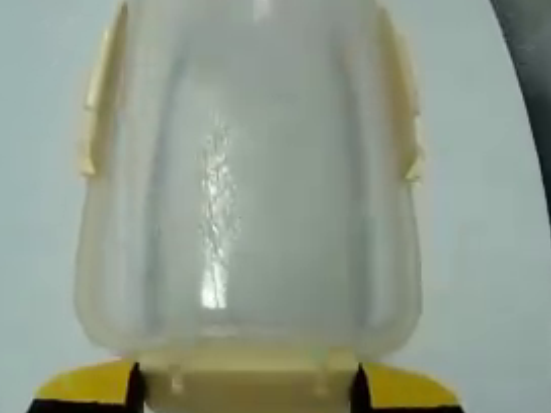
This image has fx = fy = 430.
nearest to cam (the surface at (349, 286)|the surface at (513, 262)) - The surface at (349, 286)
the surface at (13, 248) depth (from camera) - 8 inches
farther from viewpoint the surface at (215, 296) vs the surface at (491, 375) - The surface at (491, 375)
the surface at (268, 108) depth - 7 inches
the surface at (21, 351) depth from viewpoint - 8 inches
